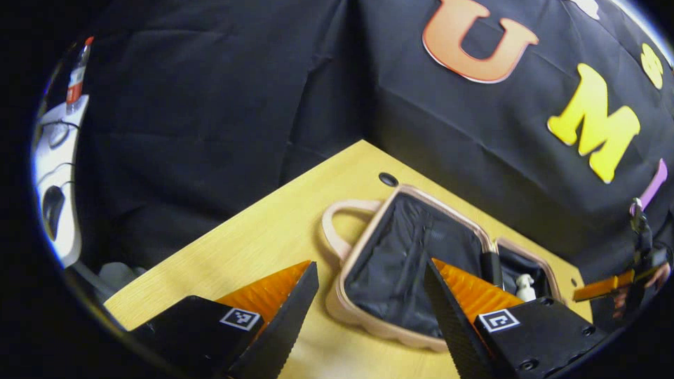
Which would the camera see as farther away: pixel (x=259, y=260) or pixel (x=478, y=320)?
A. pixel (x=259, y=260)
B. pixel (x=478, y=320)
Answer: A. pixel (x=259, y=260)
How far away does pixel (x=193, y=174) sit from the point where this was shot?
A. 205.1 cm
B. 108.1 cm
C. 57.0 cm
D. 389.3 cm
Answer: C. 57.0 cm
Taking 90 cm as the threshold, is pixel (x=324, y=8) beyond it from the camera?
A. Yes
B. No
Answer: B. No
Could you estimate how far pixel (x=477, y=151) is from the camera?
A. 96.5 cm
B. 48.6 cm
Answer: B. 48.6 cm
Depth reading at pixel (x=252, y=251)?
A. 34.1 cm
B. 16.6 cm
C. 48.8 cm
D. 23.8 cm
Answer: D. 23.8 cm
